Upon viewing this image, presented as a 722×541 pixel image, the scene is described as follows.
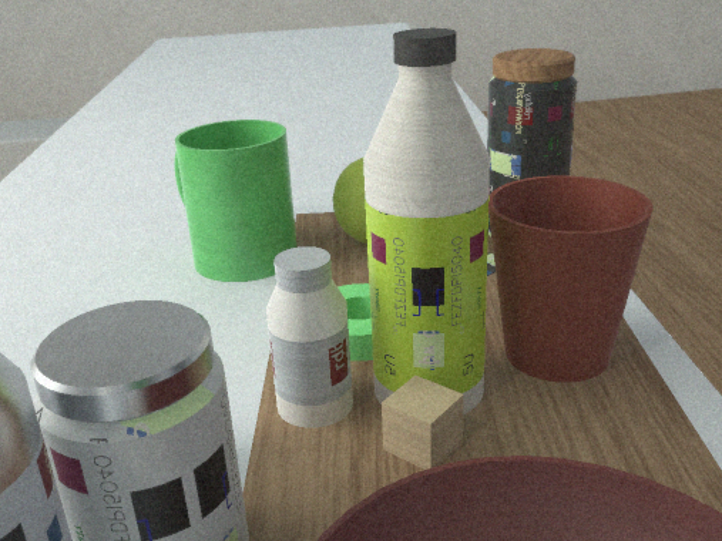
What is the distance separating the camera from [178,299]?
0.568m

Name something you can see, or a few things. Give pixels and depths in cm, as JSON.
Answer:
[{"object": "jar", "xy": [143, 452], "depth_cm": 26.7}, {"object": "cube", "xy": [422, 422], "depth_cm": 37.5}, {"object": "cup", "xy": [564, 271], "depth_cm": 40.7}]

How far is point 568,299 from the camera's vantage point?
41.6 centimetres

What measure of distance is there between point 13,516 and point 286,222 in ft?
1.270

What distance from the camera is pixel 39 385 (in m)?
0.267

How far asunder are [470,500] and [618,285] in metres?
0.160

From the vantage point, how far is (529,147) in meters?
0.574

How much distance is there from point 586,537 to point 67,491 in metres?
0.209

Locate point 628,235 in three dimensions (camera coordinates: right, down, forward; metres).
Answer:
(0.141, -0.018, 0.400)

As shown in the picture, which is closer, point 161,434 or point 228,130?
point 161,434

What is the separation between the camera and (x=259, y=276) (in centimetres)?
59.0

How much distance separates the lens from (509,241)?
1.372 ft

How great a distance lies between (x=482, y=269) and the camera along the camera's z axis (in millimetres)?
397

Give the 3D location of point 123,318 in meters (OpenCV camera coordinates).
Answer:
(-0.096, 0.019, 0.301)

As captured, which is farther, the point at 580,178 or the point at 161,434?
the point at 580,178

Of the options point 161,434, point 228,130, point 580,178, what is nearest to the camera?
point 161,434

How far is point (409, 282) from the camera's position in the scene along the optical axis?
1.265 ft

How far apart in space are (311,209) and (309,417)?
33.4cm
